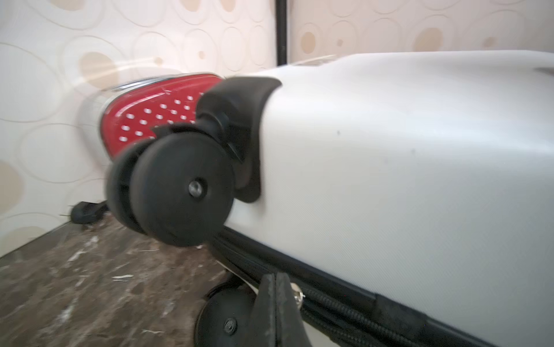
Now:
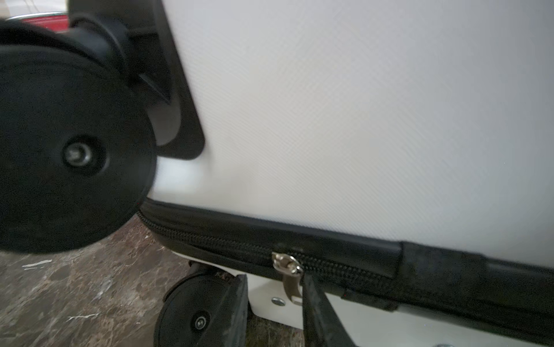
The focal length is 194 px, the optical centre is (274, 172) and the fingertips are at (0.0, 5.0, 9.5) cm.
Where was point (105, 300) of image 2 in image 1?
[169, 320]
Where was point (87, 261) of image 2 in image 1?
[156, 281]
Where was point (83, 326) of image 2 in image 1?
[153, 340]
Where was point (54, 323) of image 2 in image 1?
[133, 333]
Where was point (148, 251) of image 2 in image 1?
[201, 280]
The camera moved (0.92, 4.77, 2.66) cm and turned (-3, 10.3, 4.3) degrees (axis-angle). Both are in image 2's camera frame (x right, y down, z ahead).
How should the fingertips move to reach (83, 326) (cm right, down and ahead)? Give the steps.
In image 1: (153, 340)
Lens distortion: small
Corrected for the turn = (153, 340) rotated by (3, -10.3, -4.3) degrees = (120, 354)
Parallax in x = 120 - 83 = 37 px
Pixels from centre = 120 - 274 = -154 px
Depth = (focal length · move right - pixels from centre · move ahead) / parallax = (194 · 0.92 - (-154) · 2.66) / 37 = (178.48 - (-409.64)) / 37 = 588.12 / 37 = 15.9 cm
Right of the camera ≈ -15.7 cm
Down from the camera ≈ 11.8 cm
From the fingertips = (right, down, depth) - fingertips = (-15.7, 11.8, 15.9) - (0.0, 5.0, 9.5) = (-15.7, 6.8, 6.4) cm
Is that point where the fingertips would close? no
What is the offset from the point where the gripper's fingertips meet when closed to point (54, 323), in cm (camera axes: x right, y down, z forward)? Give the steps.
In image 1: (133, 333)
Lens distortion: small
Corrected for the turn = (133, 333) rotated by (3, -10.3, -4.3) degrees = (94, 352)
Parallax in x = 94 - 54 = 40 px
Pixels from centre = 94 - 274 = -180 px
Depth = (focal length · move right - pixels from centre · move ahead) / parallax = (194 · 0.92 - (-180) · 2.66) / 40 = (178.48 - (-478.8)) / 40 = 657.28 / 40 = 16.4 cm
Right of the camera ≈ -18.7 cm
Down from the camera ≈ 12.0 cm
From the fingertips = (right, down, depth) - fingertips = (-18.7, 12.0, 16.4) - (0.0, 5.0, 9.5) = (-18.7, 7.0, 6.9) cm
Is that point where the fingertips would close? no
